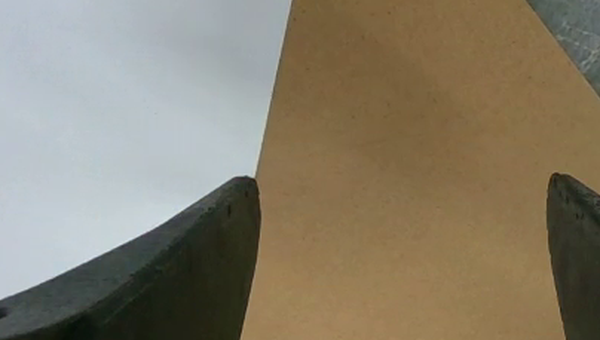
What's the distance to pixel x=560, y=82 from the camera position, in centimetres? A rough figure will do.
About 18 centimetres.
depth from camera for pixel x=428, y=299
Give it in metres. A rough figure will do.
About 0.23 metres from the camera.
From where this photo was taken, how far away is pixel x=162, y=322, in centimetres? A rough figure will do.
I'd estimate 10 centimetres.
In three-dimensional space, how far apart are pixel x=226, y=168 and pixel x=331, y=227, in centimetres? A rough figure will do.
Approximately 4 centimetres.
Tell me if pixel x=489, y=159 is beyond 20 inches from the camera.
Nope.
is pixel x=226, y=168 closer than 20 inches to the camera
Yep.
